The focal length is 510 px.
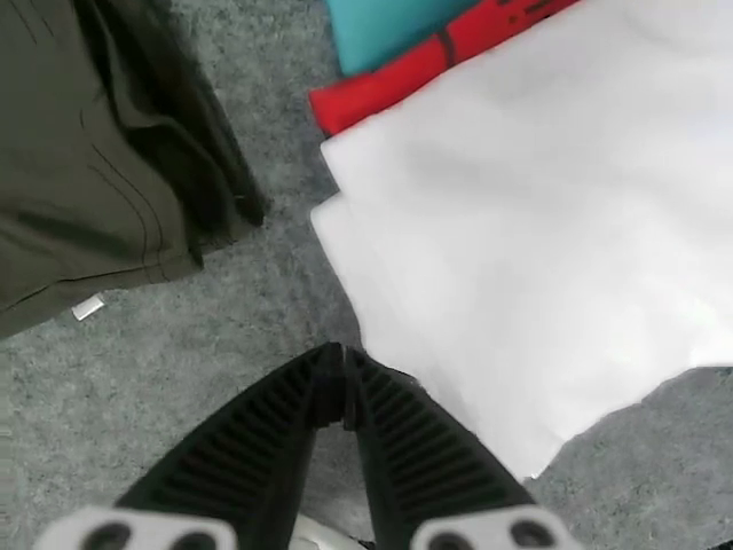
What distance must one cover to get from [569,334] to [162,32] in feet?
0.604

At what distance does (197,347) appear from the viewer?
0.244 m

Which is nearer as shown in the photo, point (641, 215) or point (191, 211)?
point (641, 215)

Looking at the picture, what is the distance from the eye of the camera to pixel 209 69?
203 mm

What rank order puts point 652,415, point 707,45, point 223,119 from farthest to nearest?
point 652,415
point 223,119
point 707,45

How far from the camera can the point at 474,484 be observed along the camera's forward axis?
0.283 ft

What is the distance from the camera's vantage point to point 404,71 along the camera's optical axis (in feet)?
0.534

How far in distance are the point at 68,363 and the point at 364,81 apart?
19.5 cm

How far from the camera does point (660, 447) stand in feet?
0.845

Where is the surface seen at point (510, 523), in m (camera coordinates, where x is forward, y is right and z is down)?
(0.075, 0.019, 0.036)

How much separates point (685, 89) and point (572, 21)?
0.038 metres

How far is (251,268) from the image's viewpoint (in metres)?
0.231

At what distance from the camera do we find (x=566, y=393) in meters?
0.175

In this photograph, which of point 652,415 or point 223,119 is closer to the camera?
point 223,119

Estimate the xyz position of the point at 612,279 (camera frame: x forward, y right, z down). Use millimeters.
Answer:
(165, 75, 1)

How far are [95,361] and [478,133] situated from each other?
8.09 inches

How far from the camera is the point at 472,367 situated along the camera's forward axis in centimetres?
17.0

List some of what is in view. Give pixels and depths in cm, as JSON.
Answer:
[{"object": "teal shirt", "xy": [389, 23], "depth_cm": 17.0}, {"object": "olive shirt", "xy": [93, 150], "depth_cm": 20.9}, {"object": "white shirt", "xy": [538, 229], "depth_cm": 16.1}, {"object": "red shirt", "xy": [401, 80], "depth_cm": 16.3}]
